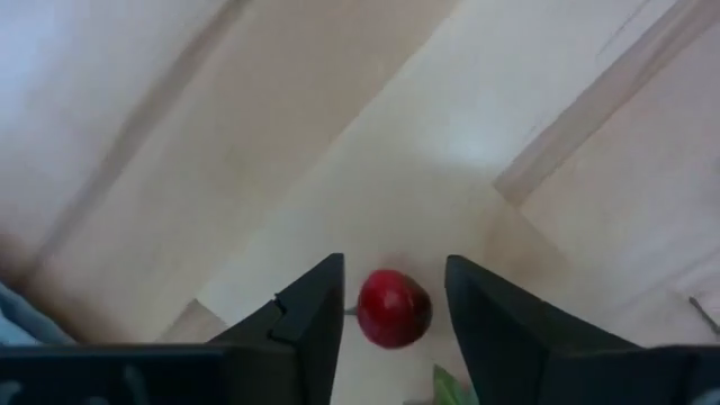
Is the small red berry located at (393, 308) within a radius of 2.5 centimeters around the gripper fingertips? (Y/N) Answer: Y
